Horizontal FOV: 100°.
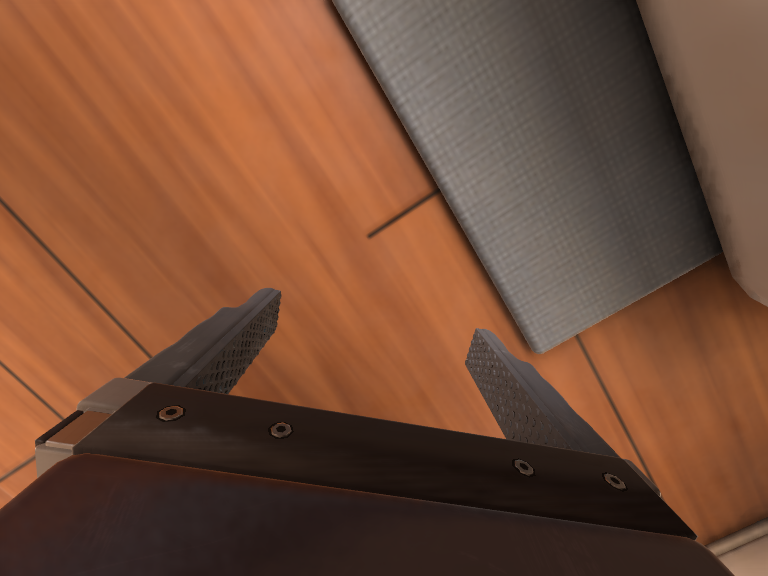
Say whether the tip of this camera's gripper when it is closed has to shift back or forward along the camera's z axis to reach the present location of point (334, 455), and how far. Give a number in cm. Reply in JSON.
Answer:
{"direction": "back", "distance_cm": 12.4}

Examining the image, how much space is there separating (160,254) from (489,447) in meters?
0.34

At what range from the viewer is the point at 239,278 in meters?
0.32

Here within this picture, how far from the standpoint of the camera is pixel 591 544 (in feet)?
0.17

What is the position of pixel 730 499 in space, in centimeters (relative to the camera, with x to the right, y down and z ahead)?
(44.7, 27.3, 41.6)

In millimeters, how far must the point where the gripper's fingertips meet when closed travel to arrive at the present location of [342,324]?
156

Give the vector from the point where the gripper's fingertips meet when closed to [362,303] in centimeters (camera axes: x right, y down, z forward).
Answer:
(-1.8, -0.7, 14.5)

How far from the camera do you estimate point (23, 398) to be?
0.35 m

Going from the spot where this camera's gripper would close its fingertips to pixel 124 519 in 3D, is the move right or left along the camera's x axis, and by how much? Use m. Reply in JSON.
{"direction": "left", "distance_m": 0.029}

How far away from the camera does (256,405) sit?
0.07 m

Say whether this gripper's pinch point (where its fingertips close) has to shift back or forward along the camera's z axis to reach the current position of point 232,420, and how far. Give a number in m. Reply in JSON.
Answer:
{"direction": "back", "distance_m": 0.121}

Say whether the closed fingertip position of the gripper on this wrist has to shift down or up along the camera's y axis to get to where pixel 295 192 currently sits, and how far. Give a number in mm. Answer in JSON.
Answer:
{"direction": "up", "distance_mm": 112}

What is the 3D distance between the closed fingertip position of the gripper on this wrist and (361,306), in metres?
0.15

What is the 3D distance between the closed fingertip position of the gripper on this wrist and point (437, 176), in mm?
165

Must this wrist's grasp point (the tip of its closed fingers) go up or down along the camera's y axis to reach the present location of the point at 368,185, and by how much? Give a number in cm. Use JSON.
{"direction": "up", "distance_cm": 11.8}

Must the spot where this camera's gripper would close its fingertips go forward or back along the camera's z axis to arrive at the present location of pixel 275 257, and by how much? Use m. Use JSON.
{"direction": "forward", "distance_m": 0.130}

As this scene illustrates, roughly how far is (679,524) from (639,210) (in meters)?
0.32

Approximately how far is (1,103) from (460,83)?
385mm

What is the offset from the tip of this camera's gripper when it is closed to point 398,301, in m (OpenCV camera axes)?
(0.019, -0.009, 0.146)

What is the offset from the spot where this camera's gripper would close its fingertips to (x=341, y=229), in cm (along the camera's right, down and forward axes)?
(-3.7, -7.9, 12.4)
